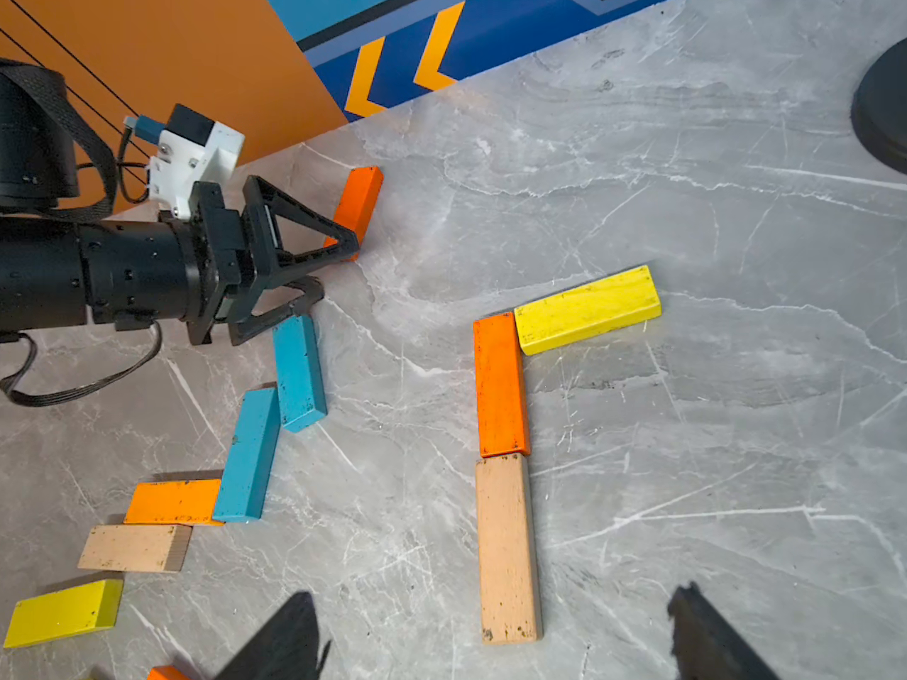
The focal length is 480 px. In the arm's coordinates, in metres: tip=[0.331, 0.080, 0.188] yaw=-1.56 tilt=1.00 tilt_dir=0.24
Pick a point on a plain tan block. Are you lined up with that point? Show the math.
Plain tan block: pixel (507, 563)
Going straight down, the gripper lands at: (617, 625)
Error right in the image ≈ -0.054 m
Error up in the image ≈ 0.027 m
Image right, in the arm's axes = (cos(yaw), sin(yaw)) = (cos(-1.56), sin(-1.56)) = (0.011, -1.000)
Image up, in the arm's axes = (-sin(yaw), cos(yaw)) = (1.000, 0.011)
Move = error right × image right + error up × image up = -0.054 × (0.011, -1.000) + 0.027 × (1.000, 0.011) = (0.026, 0.054) m
Goal = tip + move = (0.331, 0.080) + (0.026, 0.054) = (0.357, 0.134) m
Distance to move = √(0.026² + 0.054²) = 0.060 m
Lined up (within 0.02 m)? 0.060 ≥ 0.02, so no
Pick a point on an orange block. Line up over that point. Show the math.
Orange block: pixel (503, 410)
Going straight down, the gripper lands at: (617, 625)
Error right in the image ≈ -0.055 m
Error up in the image ≈ 0.109 m
Image right, in the arm's axes = (cos(yaw), sin(yaw)) = (cos(-1.56), sin(-1.56)) = (0.011, -1.000)
Image up, in the arm's axes = (-sin(yaw), cos(yaw)) = (1.000, 0.011)
Move = error right × image right + error up × image up = -0.055 × (0.011, -1.000) + 0.109 × (1.000, 0.011) = (0.108, 0.056) m
Goal = tip + move = (0.331, 0.080) + (0.108, 0.056) = (0.439, 0.136) m
Distance to move = √(0.108² + 0.056²) = 0.122 m
Lined up before the move (within 0.02 m)? 0.122 ≥ 0.02, so no
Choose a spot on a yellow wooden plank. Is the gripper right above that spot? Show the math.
Yellow wooden plank: pixel (612, 304)
Going straight down, the gripper lands at: (617, 625)
Error right in the image ≈ 0.017 m
Error up in the image ≈ 0.166 m
Image right, in the arm's axes = (cos(yaw), sin(yaw)) = (cos(-1.56), sin(-1.56)) = (0.011, -1.000)
Image up, in the arm's axes = (-sin(yaw), cos(yaw)) = (1.000, 0.011)
Move = error right × image right + error up × image up = 0.017 × (0.011, -1.000) + 0.166 × (1.000, 0.011) = (0.166, -0.015) m
Goal = tip + move = (0.331, 0.080) + (0.166, -0.015) = (0.497, 0.065) m
Distance to move = √(0.166² + (-0.015)²) = 0.167 m
Lined up (within 0.02 m)? 0.167 ≥ 0.02, so no
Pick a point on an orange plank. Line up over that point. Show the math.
Orange plank: pixel (176, 502)
Going straight down, the gripper lands at: (617, 625)
Error right in the image ≈ -0.313 m
Error up in the image ≈ 0.073 m
Image right, in the arm's axes = (cos(yaw), sin(yaw)) = (cos(-1.56), sin(-1.56)) = (0.011, -1.000)
Image up, in the arm's axes = (-sin(yaw), cos(yaw)) = (1.000, 0.011)
Move = error right × image right + error up × image up = -0.313 × (0.011, -1.000) + 0.073 × (1.000, 0.011) = (0.070, 0.314) m
Goal = tip + move = (0.331, 0.080) + (0.070, 0.314) = (0.401, 0.394) m
Distance to move = √(0.070² + 0.314²) = 0.322 m
Lined up before the move (within 0.02 m)? 0.322 ≥ 0.02, so no
